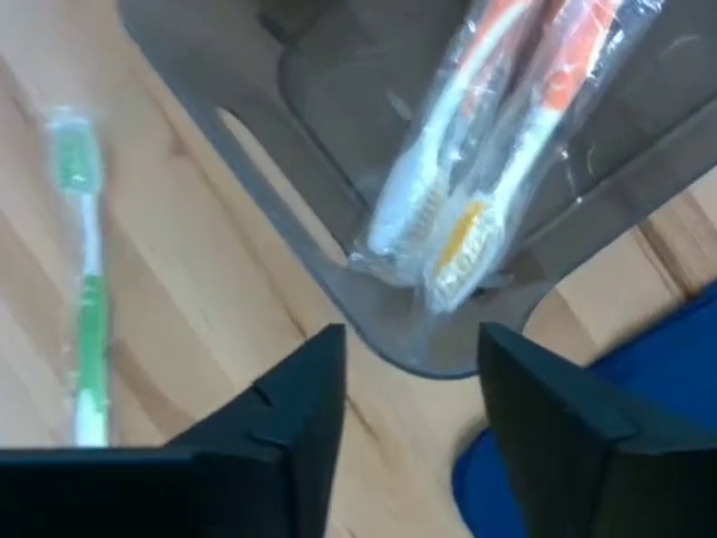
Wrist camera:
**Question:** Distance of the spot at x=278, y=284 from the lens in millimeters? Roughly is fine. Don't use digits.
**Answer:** Two hundred four millimetres

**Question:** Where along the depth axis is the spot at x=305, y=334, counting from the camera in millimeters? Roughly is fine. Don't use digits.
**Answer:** Two hundred four millimetres

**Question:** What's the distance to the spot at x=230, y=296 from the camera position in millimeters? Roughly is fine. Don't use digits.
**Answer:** Two hundred nine millimetres

